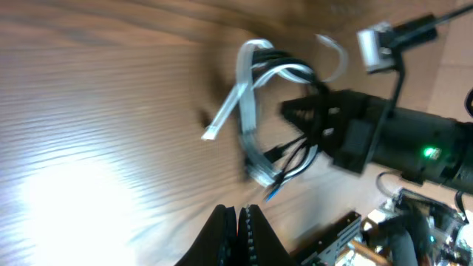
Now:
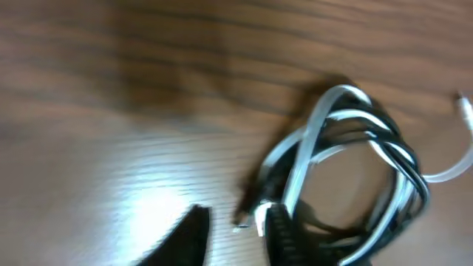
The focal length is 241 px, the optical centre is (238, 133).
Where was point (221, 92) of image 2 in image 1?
[114, 13]
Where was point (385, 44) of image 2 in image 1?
out of view
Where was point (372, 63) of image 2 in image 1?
out of view
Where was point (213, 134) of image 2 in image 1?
[114, 48]
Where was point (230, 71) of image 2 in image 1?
out of view
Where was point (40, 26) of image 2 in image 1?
out of view
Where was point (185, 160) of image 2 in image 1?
[94, 69]
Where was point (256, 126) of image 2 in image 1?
[148, 42]
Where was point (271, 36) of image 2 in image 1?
out of view
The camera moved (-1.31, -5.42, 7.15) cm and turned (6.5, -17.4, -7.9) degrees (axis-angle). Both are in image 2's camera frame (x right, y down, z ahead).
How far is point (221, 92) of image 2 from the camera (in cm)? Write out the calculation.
Same point in image 1: (114, 13)
Lens distortion: small
Without the rotation = (114, 13) rotated by (-6.5, 17.4, 7.9) degrees = (213, 45)
Disparity in y = 45 − 92 = -47 px
Pixels from centre = 45 − 133 = -88 px
Depth = (focal length × move down − pixels from centre × move ahead) ÷ disparity = (241 × (-5.42) − (-88) × 7.15) ÷ (-47) = (-1306.22 − (-629.2)) ÷ (-47) = -677.02 ÷ (-47) = 14.4 cm
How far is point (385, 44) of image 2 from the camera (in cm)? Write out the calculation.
Same point in image 1: out of view, so can't triangulate
Estimated depth ≈ 16.6 cm
